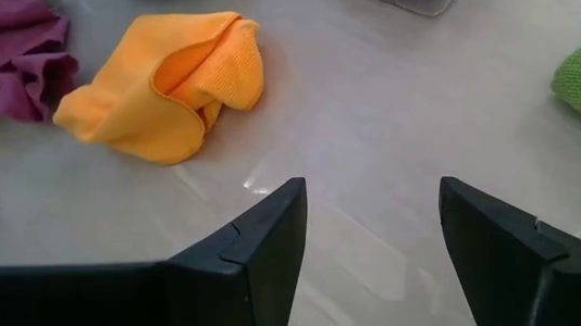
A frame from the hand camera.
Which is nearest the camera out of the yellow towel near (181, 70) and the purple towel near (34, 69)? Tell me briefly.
The yellow towel, by the look of it.
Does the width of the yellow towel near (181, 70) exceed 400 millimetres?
no
